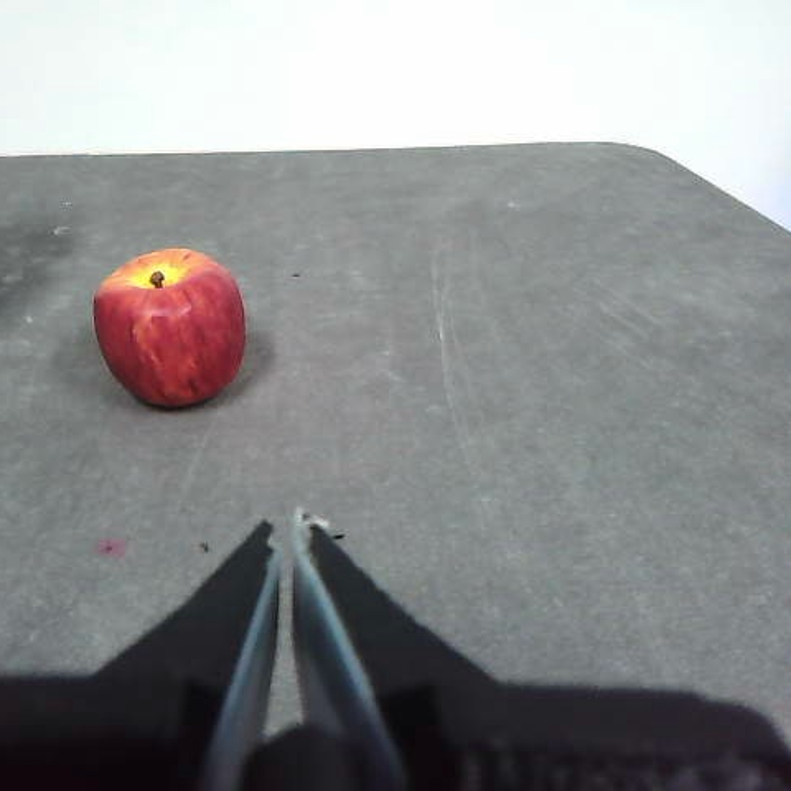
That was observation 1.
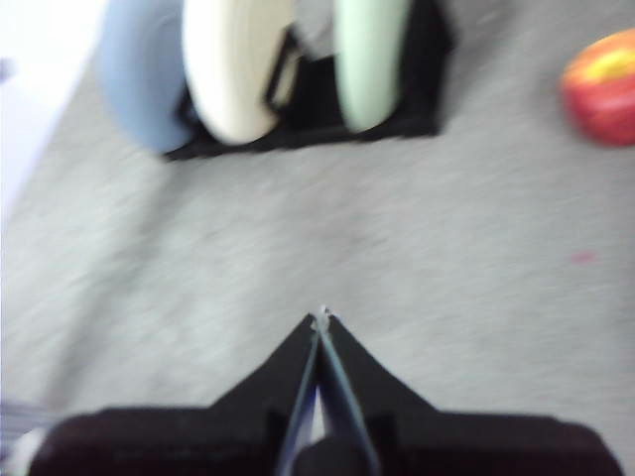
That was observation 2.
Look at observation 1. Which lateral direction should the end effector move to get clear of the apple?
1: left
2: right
2
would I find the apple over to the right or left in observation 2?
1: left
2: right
2
